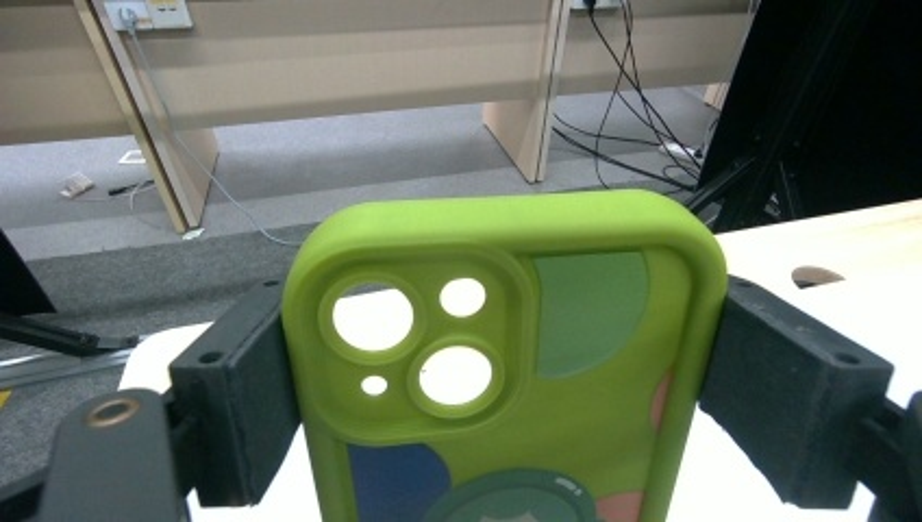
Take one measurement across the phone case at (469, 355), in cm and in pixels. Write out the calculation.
Physical size ≈ 7.1 cm
Edge pixels: (290, 355), (707, 355)
Size in the image = 707 - 290 = 417 px
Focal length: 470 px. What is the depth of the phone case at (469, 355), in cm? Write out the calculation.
Depth = focal length · physical size / size in the image = 470 · 7.1 / 417 = 8.0 cm
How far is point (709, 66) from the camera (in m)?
1.644
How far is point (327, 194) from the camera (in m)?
1.733
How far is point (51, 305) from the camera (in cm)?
116.3
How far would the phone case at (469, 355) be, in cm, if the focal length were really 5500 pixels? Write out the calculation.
Depth = focal length · physical size / size in the image = 5500 · 7.1 / 417 = 93.6 cm
